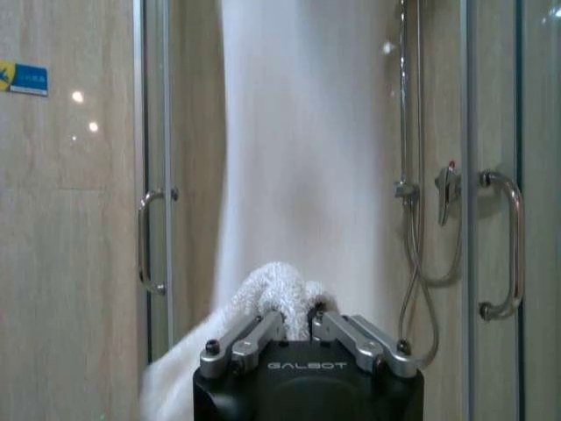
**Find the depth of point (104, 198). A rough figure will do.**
87 centimetres

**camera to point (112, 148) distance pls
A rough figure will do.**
88 centimetres

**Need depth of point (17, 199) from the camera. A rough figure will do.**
79 centimetres

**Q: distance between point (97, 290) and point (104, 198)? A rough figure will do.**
21 centimetres

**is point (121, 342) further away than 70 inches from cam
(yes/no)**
no

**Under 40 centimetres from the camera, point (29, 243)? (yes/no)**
no

